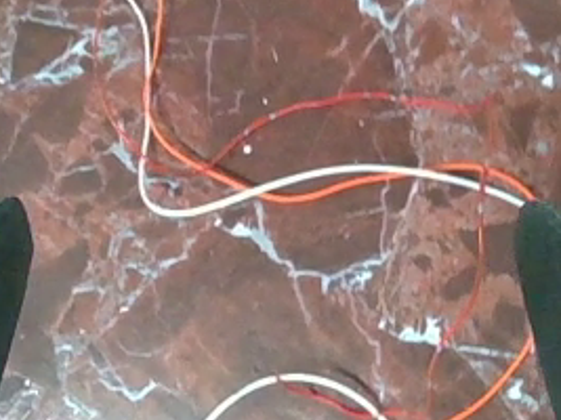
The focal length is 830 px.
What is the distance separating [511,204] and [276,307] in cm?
10.8

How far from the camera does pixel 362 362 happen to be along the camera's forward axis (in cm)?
34.6

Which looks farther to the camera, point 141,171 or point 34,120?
point 34,120

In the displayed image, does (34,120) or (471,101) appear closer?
(471,101)

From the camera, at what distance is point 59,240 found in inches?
15.98

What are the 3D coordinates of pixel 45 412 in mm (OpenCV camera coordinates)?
(-107, 91, 386)

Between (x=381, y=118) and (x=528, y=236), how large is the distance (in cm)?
23.0

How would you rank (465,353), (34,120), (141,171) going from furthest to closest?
(34,120)
(141,171)
(465,353)

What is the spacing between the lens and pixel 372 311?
349mm

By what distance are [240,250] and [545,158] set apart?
0.14 meters

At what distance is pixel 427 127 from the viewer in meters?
0.36

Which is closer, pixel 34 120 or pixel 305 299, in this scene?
pixel 305 299

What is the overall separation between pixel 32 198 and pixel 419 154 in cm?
19.5

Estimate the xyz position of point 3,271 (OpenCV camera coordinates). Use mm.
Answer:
(-45, 10, 136)

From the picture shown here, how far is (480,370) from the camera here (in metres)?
0.33

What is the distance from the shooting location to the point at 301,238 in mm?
367

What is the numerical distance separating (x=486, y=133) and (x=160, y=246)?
0.16 metres

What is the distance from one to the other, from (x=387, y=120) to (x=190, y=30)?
0.378ft

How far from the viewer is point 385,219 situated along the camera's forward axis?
0.36m

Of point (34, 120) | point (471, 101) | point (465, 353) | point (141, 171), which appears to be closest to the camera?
point (465, 353)

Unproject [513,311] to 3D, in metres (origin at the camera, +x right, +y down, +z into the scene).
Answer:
(0.092, 0.039, 0.331)

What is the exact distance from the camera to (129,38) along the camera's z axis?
0.42 meters

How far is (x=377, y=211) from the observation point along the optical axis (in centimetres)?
35.8
